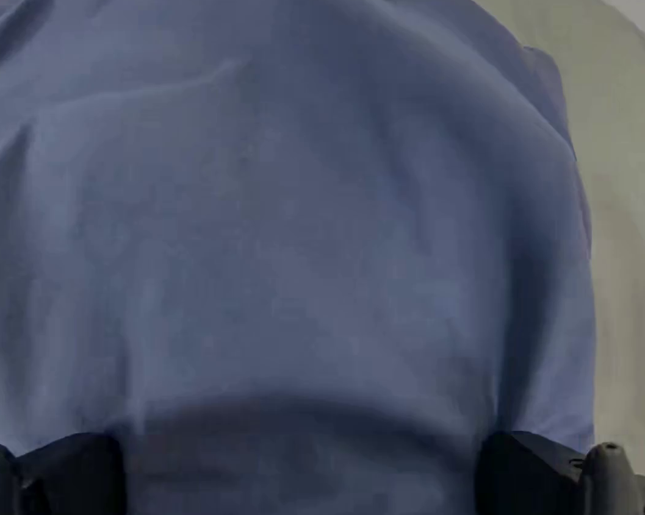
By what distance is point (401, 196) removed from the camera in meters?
0.107

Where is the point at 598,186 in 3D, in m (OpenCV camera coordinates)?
(0.142, -0.039, 0.141)

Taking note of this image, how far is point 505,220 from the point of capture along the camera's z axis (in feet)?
0.392

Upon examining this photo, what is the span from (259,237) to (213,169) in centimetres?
2.5

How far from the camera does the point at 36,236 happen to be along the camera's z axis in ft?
0.316

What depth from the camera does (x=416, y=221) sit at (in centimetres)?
10.7

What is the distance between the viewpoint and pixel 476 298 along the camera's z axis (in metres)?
0.112

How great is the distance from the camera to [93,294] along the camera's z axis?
0.318 feet

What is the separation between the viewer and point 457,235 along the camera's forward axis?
0.113 meters

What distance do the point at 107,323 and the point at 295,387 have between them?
0.063 meters

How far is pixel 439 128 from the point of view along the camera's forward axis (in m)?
0.122

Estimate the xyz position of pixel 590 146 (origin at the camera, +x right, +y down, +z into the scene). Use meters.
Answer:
(0.151, -0.064, 0.152)

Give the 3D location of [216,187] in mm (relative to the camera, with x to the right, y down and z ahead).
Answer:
(-30, -20, 95)

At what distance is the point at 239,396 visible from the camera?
0.285 feet
